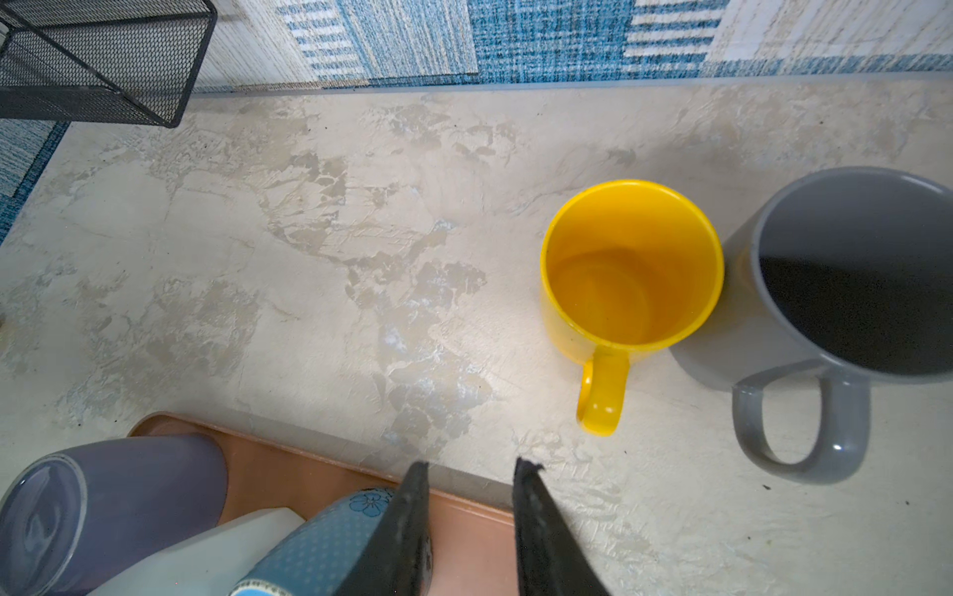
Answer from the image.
Q: Would choosing the grey mug near x=850, y=278 be an error if the request was for whichever of the grey mug near x=850, y=278 and the yellow mug near x=629, y=268 is further right in the image?
A: no
Q: Between the grey mug near x=850, y=278 and the image centre, which has the larger pixel x-coordinate, the object or the centre?
A: the object
Q: Where should a highlight box go to cover the purple mug near x=113, y=510, right or left?
A: left
Q: Suppose the purple mug near x=113, y=510 was the goal and the gripper had been traveling to the left as the camera sees it. Has it stopped short or overshot?
A: stopped short
Q: If you ran np.flipud on the photo, which side would the yellow mug near x=629, y=268 appear on, left or right?
A: right
